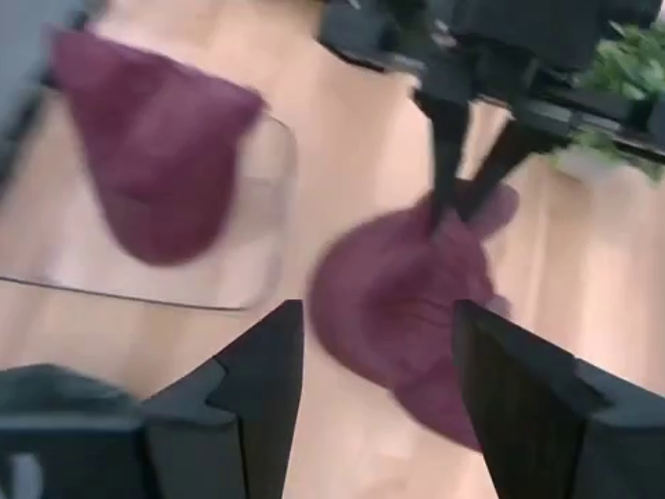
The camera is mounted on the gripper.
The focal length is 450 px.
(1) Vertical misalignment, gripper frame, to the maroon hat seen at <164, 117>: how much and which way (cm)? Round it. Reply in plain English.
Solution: In the tool frame, the up-or-down offset from the tool line to the maroon hat seen at <164, 117> is 3 centimeters up.
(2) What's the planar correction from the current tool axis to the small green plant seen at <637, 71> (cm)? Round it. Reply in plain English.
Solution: The end effector points straight at the small green plant seen at <637, 71> after shifting 25 centimeters right and 6 centimeters up.
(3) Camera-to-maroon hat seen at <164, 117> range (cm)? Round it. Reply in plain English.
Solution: The range from the camera to the maroon hat seen at <164, 117> is 35 centimeters.
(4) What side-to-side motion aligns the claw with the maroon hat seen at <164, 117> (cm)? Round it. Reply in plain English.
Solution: The off-center distance of the maroon hat seen at <164, 117> from the gripper centerline is 14 centimeters left.
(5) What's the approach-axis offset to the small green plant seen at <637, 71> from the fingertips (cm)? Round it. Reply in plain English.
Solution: The approach-axis offset between the TCP and the small green plant seen at <637, 71> is 30 centimeters.
